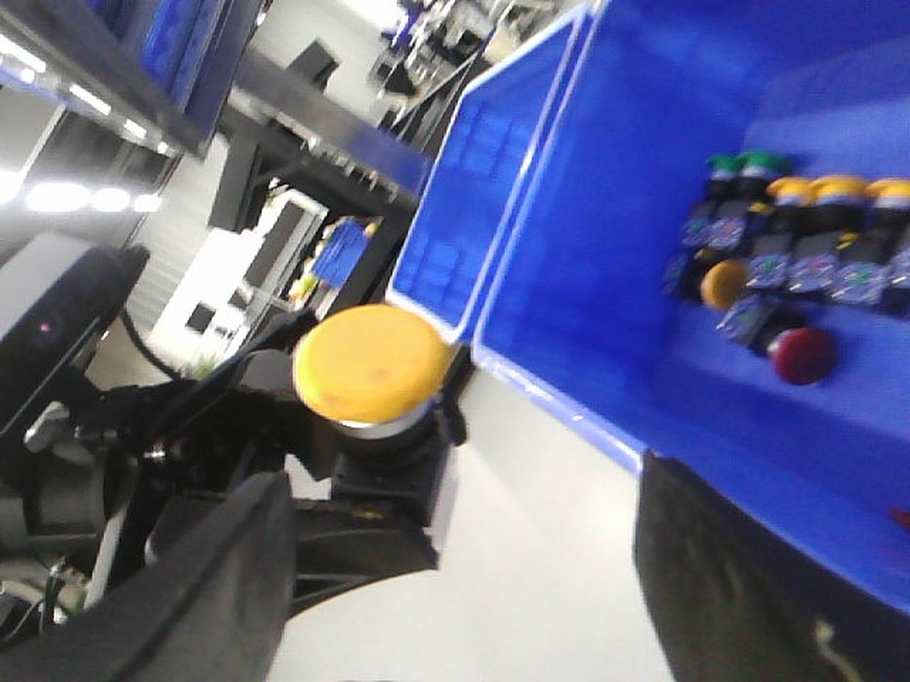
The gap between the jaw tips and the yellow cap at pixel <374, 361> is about 2.5 inches.
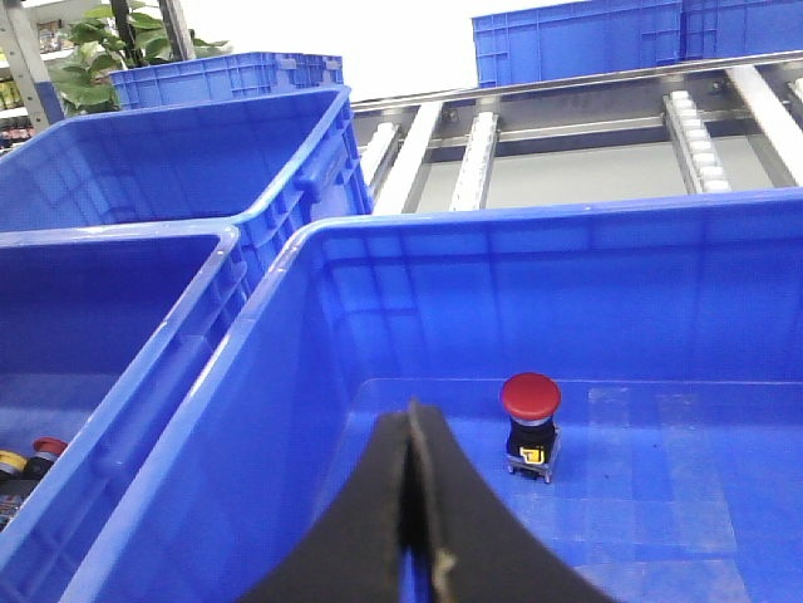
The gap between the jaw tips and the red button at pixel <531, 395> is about 12.1 inches.
